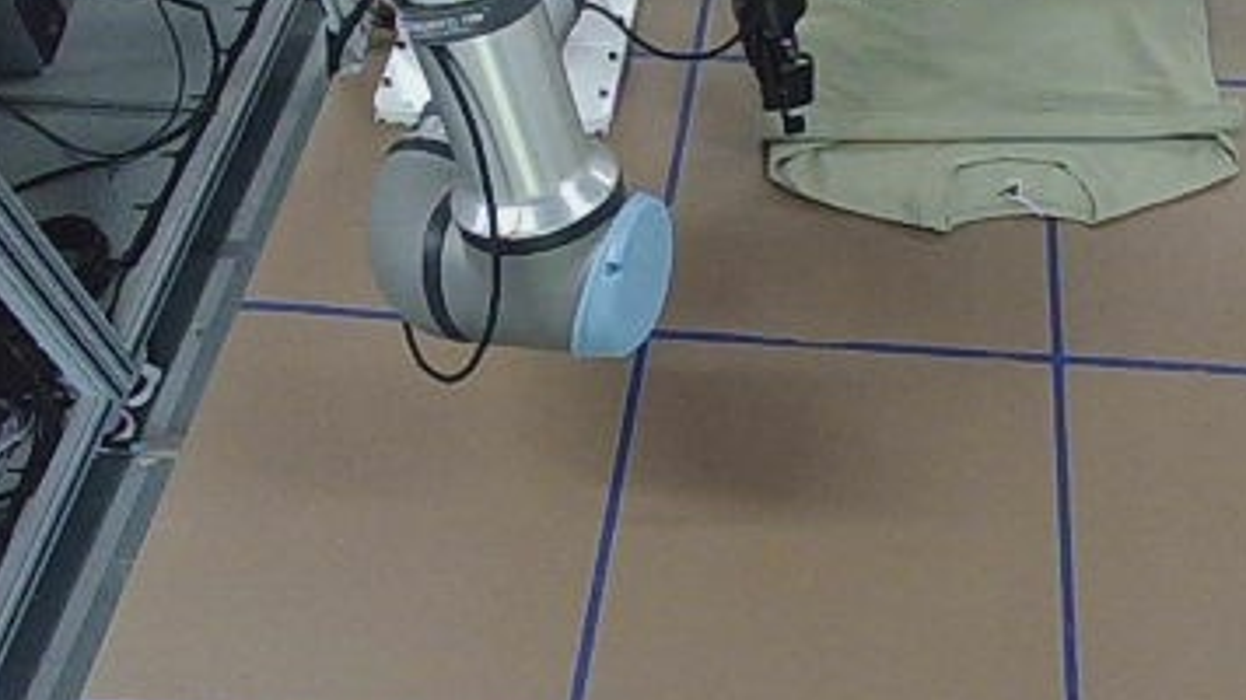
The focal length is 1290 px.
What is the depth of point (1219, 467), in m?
1.171
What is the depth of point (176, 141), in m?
2.411
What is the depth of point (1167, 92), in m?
1.420
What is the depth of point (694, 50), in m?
1.474
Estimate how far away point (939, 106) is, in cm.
142.3
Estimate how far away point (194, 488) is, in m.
1.150
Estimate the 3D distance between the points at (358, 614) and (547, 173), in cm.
46.8
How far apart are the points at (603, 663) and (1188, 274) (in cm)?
68.6
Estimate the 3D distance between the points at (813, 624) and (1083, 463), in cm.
29.0
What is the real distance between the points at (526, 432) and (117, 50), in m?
1.872
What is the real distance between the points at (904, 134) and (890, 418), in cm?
36.2
